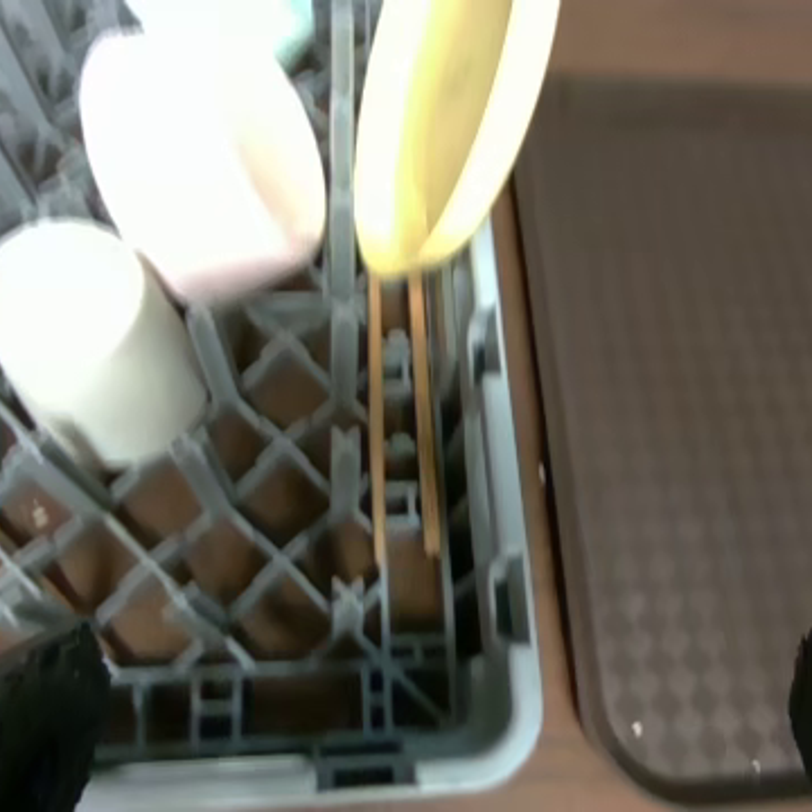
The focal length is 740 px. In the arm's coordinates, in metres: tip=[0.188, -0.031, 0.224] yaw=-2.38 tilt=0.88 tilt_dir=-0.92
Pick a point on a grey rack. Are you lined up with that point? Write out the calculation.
Grey rack: at (328, 675)
Where the gripper would land if lowered vertically: (360, 710)
Offset right in the image ≈ -0.015 m
Offset up in the image ≈ 0.014 m
Image right, in the arm's axes = (cos(yaw), sin(yaw)) = (cos(-2.38), sin(-2.38)) = (-0.724, -0.690)
Image up, in the arm's axes = (-sin(yaw), cos(yaw)) = (0.690, -0.724)
Move = offset right × image right + offset up × image up = -0.015 × (-0.724, -0.690) + 0.014 × (0.690, -0.724) = (0.021, 0.000) m
Goal = tip + move = (0.188, -0.031) + (0.021, 0.000) = (0.209, -0.031) m
Length of the move = √(0.021² + 0.000²) = 0.021 m
Lined up (within 0.02 m)? 0.021 ≥ 0.02, so no
